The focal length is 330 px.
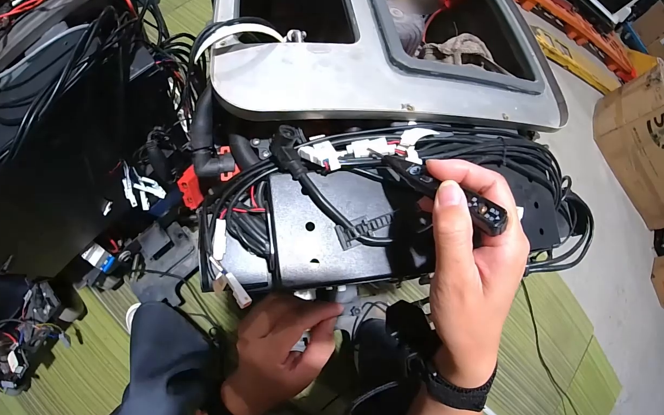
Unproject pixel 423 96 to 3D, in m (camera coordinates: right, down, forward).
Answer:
(0.081, -0.098, 0.274)

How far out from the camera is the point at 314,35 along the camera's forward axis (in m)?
0.401

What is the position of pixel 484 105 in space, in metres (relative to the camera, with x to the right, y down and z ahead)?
(0.148, -0.100, 0.290)

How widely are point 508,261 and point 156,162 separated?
0.375 m

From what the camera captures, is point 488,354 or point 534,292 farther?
point 534,292

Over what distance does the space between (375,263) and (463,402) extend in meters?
0.123

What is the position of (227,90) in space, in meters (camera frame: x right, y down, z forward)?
(-0.077, -0.089, 0.229)

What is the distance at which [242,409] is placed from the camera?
9.50 inches

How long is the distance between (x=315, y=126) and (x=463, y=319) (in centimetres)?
19.2

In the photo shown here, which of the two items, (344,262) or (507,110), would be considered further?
(507,110)

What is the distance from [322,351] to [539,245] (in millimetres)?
220

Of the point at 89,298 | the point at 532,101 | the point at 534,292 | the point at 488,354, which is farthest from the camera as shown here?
the point at 534,292

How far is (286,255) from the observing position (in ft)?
0.694

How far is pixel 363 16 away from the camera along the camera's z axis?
0.285m

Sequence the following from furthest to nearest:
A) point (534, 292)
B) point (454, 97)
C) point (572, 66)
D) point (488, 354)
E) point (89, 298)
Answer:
1. point (572, 66)
2. point (534, 292)
3. point (89, 298)
4. point (454, 97)
5. point (488, 354)

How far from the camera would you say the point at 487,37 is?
0.405 meters

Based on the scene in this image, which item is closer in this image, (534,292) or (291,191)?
(291,191)

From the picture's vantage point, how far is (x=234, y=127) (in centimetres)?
26.3

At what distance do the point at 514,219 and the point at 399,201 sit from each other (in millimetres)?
93

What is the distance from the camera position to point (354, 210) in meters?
0.228

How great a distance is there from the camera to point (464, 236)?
15.8cm

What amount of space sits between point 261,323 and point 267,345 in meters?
0.018

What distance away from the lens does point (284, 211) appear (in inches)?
8.58
